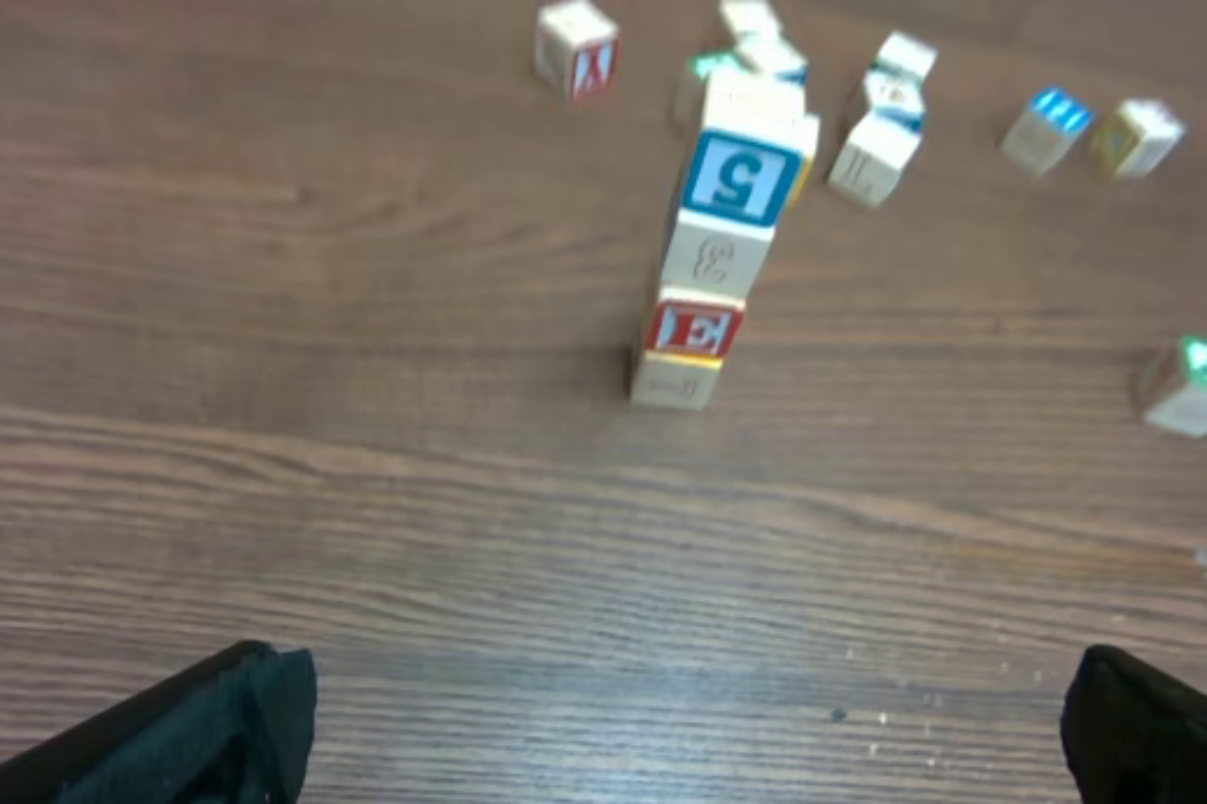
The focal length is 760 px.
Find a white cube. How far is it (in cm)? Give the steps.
Location: (879, 147)
Endpoints: (854, 199), (893, 122)
Apparent span = √((893 - 854)² + (199 - 122)²) = 86 px
True span ≈ 4.1 cm
Distance = focal length · true span / apparent span = 760 · 4.1 / 86 = 36.2 cm
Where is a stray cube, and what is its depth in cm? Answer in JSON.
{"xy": [1045, 131], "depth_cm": 42.6}
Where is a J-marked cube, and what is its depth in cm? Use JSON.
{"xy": [1196, 388], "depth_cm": 33.0}
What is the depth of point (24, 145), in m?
0.302
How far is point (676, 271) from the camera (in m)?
0.243
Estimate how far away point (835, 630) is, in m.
0.262
